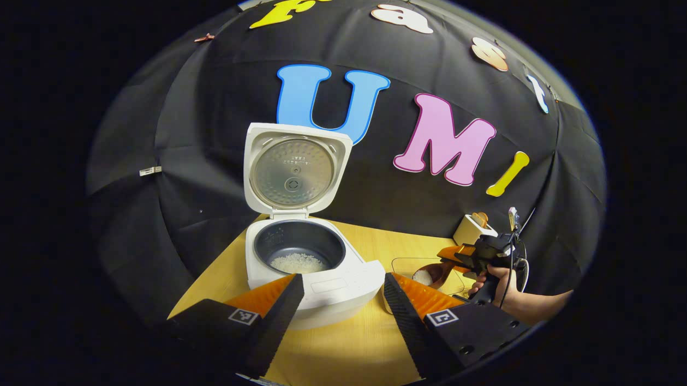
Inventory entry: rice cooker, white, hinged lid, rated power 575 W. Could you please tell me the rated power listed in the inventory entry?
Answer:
The listed rated power is 575 W.
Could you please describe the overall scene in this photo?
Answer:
A fisheye view shows an open white appliance on a wooden table, with a pair of gripper jaws in front of it. A hand on the right holds another black and orange device. Colourful cut-out letters hang on a black cloth backdrop behind the table.
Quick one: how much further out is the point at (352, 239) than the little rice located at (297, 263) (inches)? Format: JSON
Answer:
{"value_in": 9.5}
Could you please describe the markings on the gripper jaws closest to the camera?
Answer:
Each jaw has a small square black-and-white marker on it.
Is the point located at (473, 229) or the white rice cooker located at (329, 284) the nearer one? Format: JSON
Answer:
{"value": "white rice cooker"}
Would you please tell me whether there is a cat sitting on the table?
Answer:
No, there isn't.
